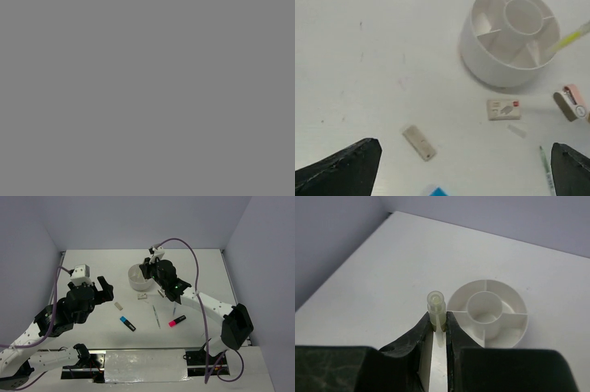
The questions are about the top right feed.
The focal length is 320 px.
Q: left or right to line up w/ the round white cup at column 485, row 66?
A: Right.
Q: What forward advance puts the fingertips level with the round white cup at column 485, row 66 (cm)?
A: 27.6 centimetres.
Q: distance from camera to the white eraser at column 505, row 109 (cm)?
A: 51.9 centimetres.
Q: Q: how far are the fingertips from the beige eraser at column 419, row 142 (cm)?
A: 32.6 centimetres.
